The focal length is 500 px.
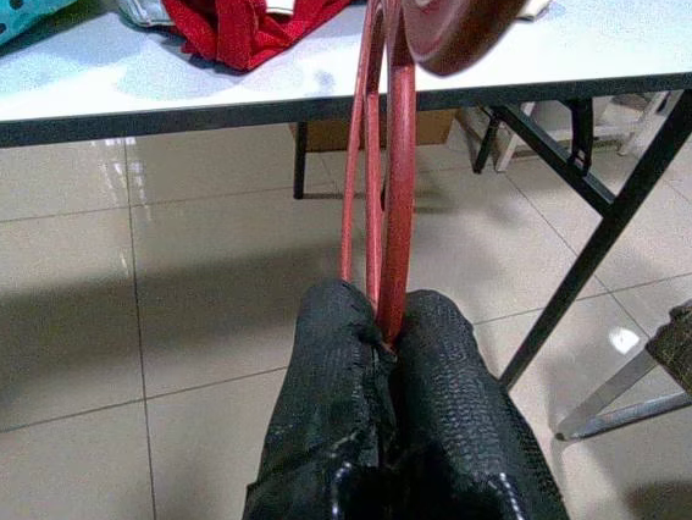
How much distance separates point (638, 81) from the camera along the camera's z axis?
402mm

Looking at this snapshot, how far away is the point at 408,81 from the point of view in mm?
73

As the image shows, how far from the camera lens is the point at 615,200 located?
629 millimetres

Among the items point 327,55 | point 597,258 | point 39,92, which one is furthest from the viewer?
point 597,258

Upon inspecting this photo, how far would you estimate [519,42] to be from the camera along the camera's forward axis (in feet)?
1.354

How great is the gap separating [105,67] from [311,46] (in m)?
0.141

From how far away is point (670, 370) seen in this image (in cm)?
65.2

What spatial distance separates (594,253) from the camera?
68.8 cm

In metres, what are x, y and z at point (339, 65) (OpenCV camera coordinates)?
(-0.005, -0.135, 0.341)

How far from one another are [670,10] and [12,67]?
2.011 feet

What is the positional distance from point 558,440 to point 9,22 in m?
0.996

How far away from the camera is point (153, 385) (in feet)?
2.970

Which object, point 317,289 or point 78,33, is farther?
point 78,33

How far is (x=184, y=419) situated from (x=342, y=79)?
0.735m

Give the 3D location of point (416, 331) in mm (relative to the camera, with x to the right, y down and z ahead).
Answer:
(11, 11, 77)

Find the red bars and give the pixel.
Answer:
[386, 156]

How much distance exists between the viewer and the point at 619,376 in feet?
2.502

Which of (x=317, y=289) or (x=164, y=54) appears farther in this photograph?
(x=164, y=54)
